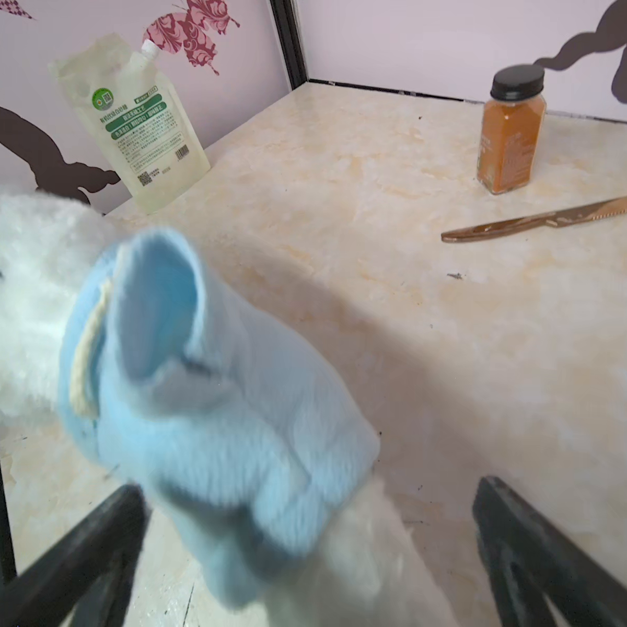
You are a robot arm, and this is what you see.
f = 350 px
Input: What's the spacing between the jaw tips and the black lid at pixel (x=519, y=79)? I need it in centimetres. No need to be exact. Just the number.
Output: 38
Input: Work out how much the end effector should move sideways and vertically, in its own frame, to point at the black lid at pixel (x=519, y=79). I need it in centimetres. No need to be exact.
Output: right by 20, then up by 11
